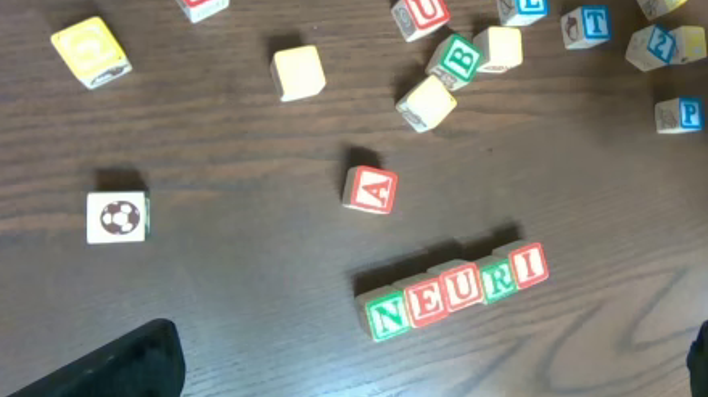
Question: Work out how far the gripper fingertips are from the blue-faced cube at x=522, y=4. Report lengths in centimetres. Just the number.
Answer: 38.8

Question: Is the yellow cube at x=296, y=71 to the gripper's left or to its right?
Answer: left

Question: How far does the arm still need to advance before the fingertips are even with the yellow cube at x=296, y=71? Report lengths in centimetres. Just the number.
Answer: 28.5

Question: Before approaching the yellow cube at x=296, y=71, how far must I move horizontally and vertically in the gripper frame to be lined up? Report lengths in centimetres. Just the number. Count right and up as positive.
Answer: (-9.4, -2.9)

